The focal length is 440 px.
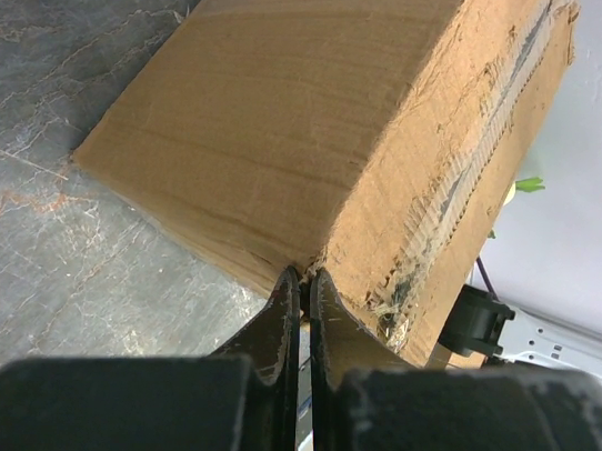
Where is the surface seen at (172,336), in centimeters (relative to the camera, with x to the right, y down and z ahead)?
(-9.7, 8.4, 33.3)

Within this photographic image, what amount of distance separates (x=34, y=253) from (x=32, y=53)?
0.340ft

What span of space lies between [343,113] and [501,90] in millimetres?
107

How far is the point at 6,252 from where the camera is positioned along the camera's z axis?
22.9 centimetres

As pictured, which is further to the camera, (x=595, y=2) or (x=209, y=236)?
(x=595, y=2)

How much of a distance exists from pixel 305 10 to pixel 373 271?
4.80 inches

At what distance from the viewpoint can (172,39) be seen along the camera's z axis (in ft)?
0.826

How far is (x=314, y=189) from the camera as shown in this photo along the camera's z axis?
0.474 feet

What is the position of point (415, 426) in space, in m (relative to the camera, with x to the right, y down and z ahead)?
(0.008, 0.014, 0.031)

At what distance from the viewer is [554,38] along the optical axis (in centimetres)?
25.3

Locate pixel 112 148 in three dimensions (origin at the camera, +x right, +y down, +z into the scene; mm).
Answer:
(-94, -39, 220)

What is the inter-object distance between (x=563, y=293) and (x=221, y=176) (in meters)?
0.831

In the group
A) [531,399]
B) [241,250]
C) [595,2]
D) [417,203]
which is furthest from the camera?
[595,2]

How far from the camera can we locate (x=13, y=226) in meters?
0.228

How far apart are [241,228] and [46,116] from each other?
5.65 inches

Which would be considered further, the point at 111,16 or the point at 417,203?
the point at 111,16

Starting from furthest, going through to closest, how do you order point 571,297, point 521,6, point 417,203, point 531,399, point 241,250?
point 571,297
point 521,6
point 417,203
point 241,250
point 531,399

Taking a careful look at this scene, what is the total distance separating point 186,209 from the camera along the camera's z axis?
172 mm

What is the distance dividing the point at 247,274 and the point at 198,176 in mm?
45

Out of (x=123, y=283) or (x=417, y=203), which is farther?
(x=123, y=283)

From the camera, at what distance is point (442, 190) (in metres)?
0.193

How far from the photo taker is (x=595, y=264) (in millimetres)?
731

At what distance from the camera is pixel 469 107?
189mm
